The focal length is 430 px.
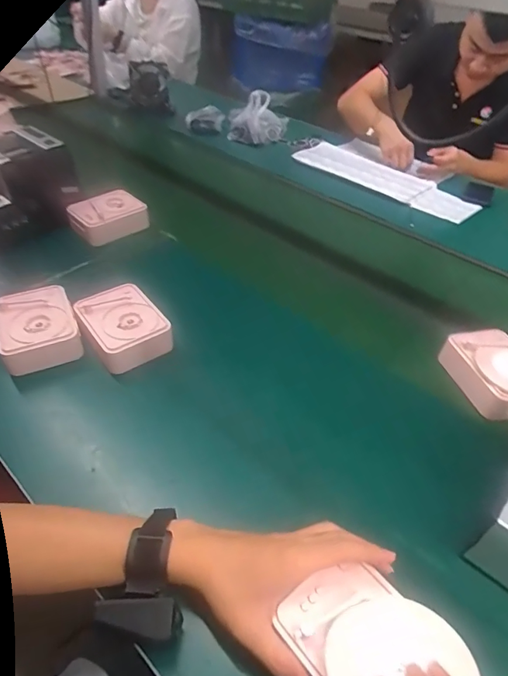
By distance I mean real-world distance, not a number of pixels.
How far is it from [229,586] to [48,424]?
37.7cm

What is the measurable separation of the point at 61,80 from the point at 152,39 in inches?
14.25

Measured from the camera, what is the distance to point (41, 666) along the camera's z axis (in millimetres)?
493

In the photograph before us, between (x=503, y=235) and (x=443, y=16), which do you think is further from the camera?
(x=443, y=16)

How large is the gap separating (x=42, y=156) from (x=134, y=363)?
16.92 inches

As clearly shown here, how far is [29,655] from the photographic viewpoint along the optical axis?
492mm

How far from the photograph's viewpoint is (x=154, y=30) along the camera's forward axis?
1530 millimetres

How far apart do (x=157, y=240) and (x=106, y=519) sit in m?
0.550

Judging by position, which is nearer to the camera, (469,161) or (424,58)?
(469,161)

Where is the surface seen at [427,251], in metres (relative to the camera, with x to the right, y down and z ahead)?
(0.636, -0.317, 1.610)

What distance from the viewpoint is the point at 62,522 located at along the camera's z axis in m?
0.379

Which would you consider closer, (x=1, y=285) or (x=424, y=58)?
(x=1, y=285)

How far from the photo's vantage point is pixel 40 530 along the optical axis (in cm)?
37.4

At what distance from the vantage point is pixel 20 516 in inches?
15.05

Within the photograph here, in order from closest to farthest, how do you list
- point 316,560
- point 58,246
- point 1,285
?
point 316,560
point 1,285
point 58,246

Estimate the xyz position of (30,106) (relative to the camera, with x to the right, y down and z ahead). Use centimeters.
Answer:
(-64.7, -67.1, 124.9)

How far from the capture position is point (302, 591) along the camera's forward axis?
359 millimetres

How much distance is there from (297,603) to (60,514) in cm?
22.1

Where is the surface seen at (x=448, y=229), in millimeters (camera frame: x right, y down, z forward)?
(431, -240, 971)

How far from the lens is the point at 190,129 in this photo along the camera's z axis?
1217 mm

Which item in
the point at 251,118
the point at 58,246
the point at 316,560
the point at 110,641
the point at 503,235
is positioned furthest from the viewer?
the point at 251,118

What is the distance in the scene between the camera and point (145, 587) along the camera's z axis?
1.181ft

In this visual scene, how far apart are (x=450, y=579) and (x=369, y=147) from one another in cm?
109.0
